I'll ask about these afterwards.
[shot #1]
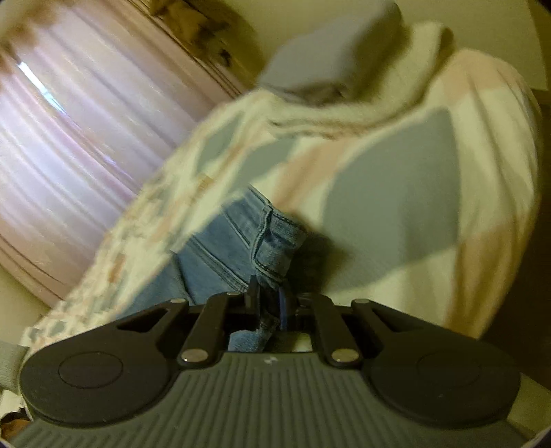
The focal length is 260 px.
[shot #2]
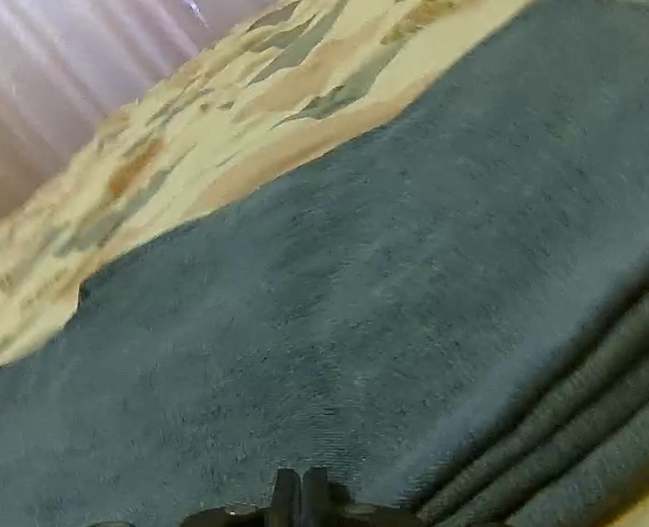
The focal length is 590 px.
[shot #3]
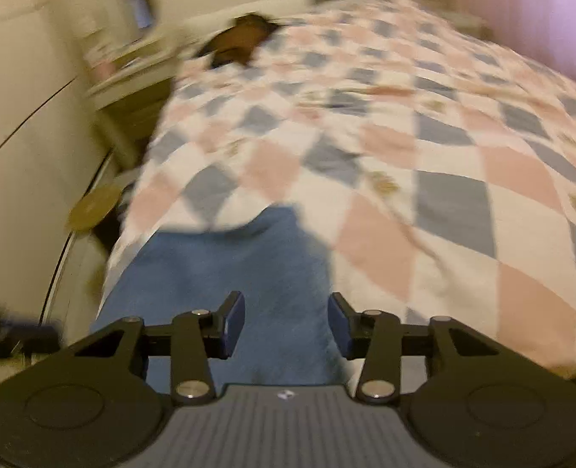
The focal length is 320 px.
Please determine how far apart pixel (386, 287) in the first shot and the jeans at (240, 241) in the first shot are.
11.4 centimeters
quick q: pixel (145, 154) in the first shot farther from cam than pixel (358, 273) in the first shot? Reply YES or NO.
YES
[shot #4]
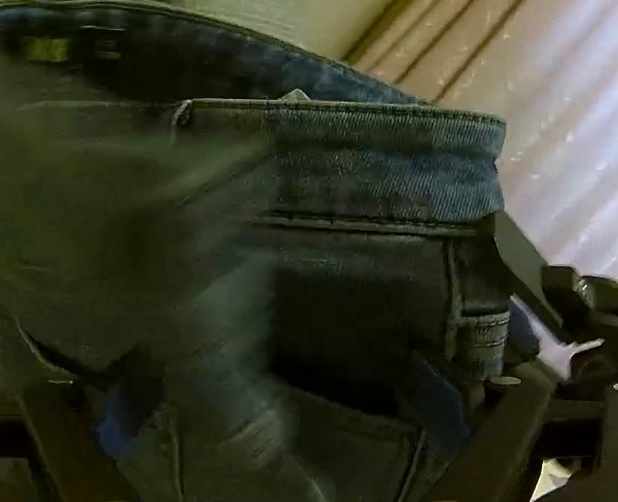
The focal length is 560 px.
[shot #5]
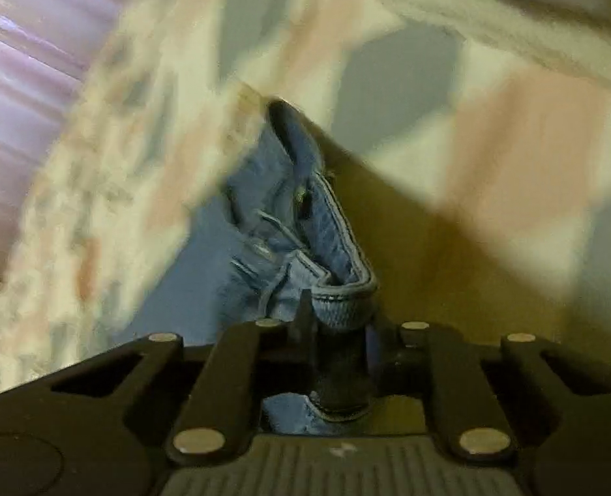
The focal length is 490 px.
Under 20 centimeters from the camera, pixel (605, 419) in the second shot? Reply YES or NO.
YES
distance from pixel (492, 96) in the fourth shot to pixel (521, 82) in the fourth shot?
10.4 centimeters
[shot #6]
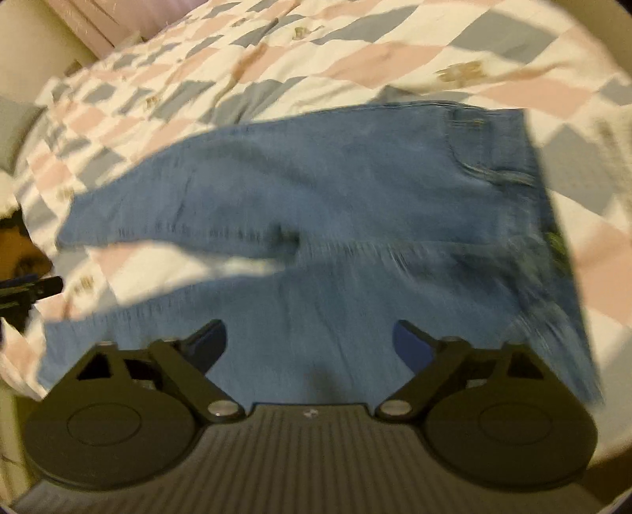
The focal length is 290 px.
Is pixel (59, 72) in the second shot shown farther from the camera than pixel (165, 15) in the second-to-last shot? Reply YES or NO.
YES
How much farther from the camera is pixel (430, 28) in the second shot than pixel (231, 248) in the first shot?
25.8 centimeters
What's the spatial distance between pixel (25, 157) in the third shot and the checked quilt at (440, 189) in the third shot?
172.5 centimeters
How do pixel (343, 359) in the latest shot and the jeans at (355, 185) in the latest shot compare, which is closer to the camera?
Pixel (343, 359) in the latest shot
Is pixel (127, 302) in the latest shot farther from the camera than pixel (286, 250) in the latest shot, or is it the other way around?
Pixel (127, 302) in the latest shot
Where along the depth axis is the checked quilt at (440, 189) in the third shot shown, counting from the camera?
47.6 centimeters
